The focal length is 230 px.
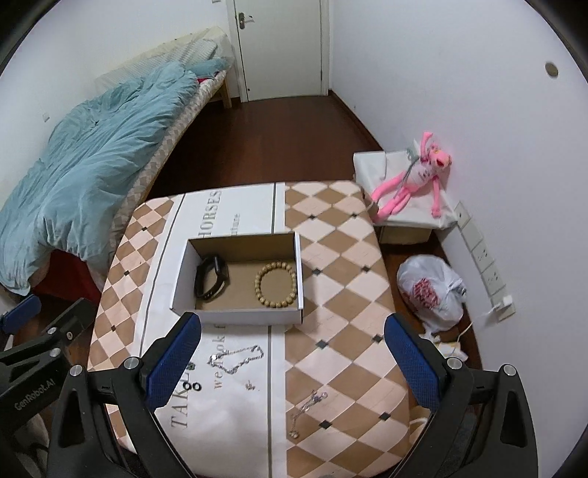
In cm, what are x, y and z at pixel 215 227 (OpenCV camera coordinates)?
(-15.5, -2.3, 43.6)

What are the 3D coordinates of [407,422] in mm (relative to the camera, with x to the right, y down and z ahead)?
(163, 256, 212)

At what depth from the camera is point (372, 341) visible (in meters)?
0.29

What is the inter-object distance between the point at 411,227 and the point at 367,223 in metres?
0.45

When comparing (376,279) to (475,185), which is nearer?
(376,279)

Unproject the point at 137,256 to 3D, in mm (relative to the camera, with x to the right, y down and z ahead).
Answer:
(-333, 34, 401)

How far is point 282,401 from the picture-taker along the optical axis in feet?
0.82

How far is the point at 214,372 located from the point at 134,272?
26.6cm

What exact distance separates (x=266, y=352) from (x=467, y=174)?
2.622 ft

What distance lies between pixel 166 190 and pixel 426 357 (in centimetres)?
146.2

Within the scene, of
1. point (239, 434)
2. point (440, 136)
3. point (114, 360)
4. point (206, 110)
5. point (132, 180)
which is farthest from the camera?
point (206, 110)

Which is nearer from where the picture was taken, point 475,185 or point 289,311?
point 289,311

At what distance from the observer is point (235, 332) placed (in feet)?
1.02

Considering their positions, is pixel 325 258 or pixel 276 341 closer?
pixel 276 341

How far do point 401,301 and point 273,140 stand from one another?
129.4 centimetres

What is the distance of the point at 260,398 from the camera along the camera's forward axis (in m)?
0.25

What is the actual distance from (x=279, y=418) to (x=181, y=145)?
1872 mm

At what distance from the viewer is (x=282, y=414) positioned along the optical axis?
237 millimetres

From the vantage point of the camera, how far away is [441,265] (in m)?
0.68

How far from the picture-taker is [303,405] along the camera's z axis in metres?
0.24

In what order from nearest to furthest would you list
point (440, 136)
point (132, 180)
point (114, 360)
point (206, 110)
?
point (114, 360)
point (132, 180)
point (440, 136)
point (206, 110)

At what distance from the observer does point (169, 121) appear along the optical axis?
30.28 inches

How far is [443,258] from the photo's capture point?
0.80 m
